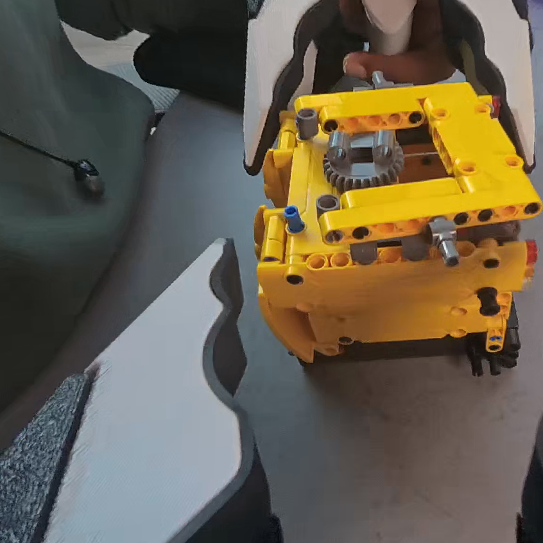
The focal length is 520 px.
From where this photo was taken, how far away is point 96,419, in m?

0.09 m.

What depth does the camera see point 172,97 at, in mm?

441 mm.

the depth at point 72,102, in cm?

36 cm.

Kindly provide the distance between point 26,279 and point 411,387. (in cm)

19 cm.

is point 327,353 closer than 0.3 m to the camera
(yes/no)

Yes.

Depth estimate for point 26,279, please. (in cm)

28 cm.

